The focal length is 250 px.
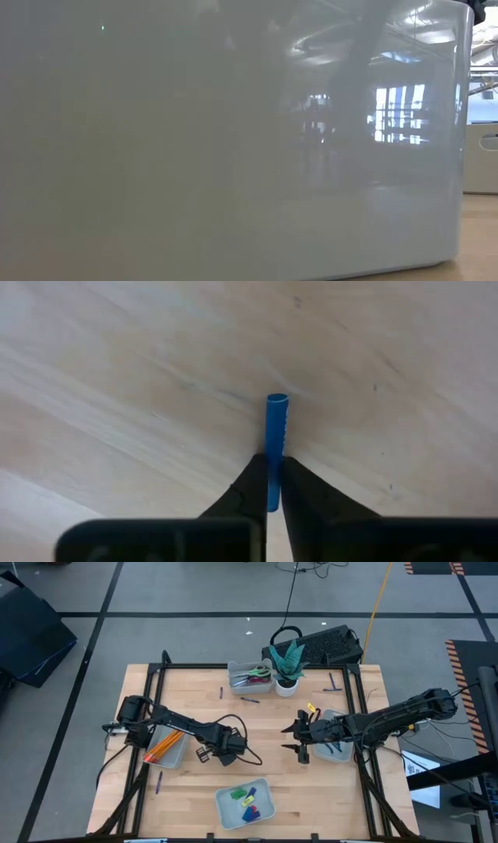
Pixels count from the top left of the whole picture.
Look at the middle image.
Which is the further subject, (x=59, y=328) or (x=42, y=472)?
(x=42, y=472)

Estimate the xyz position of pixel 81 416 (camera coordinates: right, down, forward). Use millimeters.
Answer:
(-63, -2, 93)

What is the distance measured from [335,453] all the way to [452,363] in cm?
4.3

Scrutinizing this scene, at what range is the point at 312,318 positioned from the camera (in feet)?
0.232

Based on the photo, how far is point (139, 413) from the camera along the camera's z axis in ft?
0.294

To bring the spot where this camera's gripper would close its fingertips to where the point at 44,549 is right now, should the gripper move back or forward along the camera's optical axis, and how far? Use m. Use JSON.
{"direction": "forward", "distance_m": 0.020}

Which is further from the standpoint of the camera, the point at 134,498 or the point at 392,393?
the point at 134,498

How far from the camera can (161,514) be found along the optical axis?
0.110 m

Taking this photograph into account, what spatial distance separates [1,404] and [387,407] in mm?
138

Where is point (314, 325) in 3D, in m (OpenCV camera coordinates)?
(0.018, -0.028, 0.071)

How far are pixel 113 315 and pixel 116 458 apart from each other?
0.053 m

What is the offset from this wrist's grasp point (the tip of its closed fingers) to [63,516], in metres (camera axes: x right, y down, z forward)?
(-0.099, 0.025, 0.008)

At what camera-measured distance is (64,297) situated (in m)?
0.075

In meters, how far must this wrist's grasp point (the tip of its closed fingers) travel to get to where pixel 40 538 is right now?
0.124

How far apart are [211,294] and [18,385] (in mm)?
79

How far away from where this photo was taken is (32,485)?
0.363ft

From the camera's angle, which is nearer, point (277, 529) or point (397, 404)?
point (397, 404)

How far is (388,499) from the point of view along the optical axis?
0.095 m

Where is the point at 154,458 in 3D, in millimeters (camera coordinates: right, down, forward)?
(-37, 13, 97)

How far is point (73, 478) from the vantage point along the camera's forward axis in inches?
4.19

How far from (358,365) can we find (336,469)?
3.8 centimetres

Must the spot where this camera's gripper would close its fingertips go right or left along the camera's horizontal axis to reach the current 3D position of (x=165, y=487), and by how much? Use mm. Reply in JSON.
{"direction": "left", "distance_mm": 45}

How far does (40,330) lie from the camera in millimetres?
81

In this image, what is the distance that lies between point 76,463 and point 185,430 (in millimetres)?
51

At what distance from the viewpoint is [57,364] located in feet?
0.279
